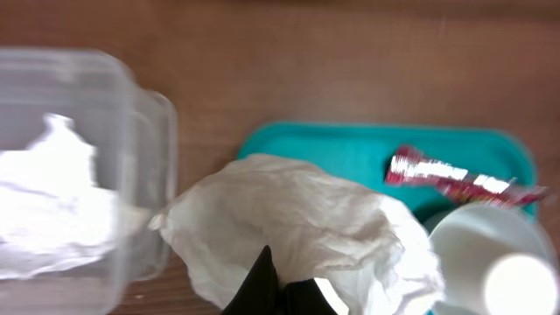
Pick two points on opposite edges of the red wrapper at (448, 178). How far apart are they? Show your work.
True span ~ 15.9 cm
Edge pixels: (391, 163), (535, 201)
Span in the image = sqrt((535 - 391)**2 + (201 - 163)**2) = 149 px
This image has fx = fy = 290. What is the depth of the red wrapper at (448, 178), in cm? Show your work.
Depth = focal length * true span / span in the image = 290 * 15.9 / 149 = 30.9 cm
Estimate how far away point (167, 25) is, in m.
0.318
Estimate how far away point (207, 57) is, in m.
0.316
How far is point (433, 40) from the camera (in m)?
0.322
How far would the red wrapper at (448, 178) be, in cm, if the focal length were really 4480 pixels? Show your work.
Depth = focal length * true span / span in the image = 4480 * 15.9 / 149 = 478.1 cm
